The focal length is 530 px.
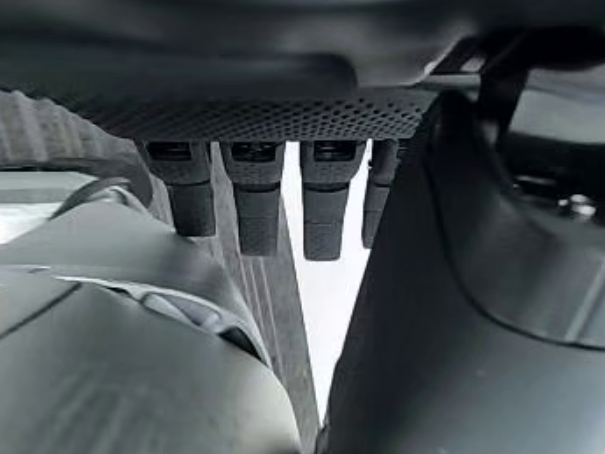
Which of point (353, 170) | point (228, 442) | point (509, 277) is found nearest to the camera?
point (509, 277)

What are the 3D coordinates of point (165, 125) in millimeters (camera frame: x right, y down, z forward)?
(-25, -18, 98)

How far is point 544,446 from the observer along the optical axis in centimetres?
6.5

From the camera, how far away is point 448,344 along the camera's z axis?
60 mm

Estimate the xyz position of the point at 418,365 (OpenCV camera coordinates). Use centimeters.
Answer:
(1.4, 1.7, 6.3)

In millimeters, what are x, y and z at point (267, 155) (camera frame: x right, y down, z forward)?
(-9, -19, 141)

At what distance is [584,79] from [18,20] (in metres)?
0.06

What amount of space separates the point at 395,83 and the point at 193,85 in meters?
0.02

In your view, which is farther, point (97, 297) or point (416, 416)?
point (97, 297)

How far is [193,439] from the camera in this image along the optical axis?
0.09 m

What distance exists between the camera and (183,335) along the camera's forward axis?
10.5 centimetres

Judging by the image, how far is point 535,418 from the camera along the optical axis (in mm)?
62

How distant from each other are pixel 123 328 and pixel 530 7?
0.08 meters

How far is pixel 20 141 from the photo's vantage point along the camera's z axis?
0.52 metres

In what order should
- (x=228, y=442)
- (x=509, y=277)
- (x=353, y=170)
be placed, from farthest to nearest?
(x=353, y=170) → (x=228, y=442) → (x=509, y=277)

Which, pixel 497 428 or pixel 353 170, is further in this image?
pixel 353 170

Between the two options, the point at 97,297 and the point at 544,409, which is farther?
the point at 97,297

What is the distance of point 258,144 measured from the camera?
0.418 ft

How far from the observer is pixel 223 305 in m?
0.12

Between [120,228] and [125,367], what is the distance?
80 millimetres

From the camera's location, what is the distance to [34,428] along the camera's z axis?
0.241ft

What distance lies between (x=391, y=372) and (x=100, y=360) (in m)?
0.05
